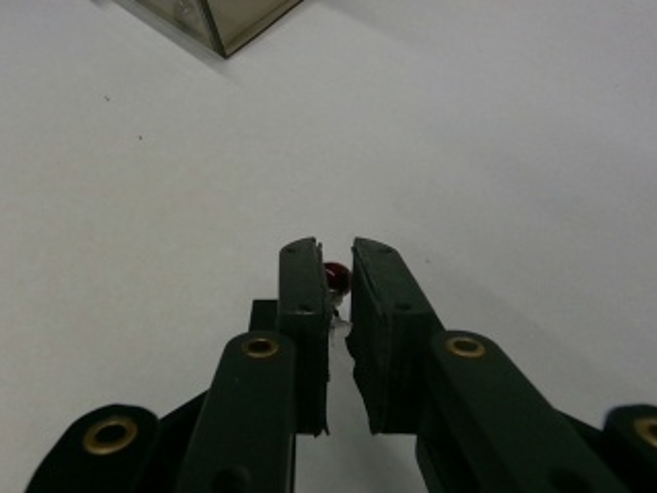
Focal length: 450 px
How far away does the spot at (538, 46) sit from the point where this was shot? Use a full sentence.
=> The spot at (538, 46) has a depth from the camera of 18.5 cm.
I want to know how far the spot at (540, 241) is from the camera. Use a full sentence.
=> From where the picture was taken, the spot at (540, 241) is about 13.9 cm away.
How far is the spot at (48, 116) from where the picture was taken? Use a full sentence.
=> The depth of the spot at (48, 116) is 18.9 cm.
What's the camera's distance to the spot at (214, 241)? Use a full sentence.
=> Looking through the camera, the spot at (214, 241) is about 14.7 cm away.
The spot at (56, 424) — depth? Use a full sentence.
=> Along the camera's viewing axis, the spot at (56, 424) is 11.9 cm out.
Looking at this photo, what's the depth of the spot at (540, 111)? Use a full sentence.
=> The spot at (540, 111) has a depth from the camera of 16.6 cm.
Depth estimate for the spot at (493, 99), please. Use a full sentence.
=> From where the picture was taken, the spot at (493, 99) is about 17.2 cm away.
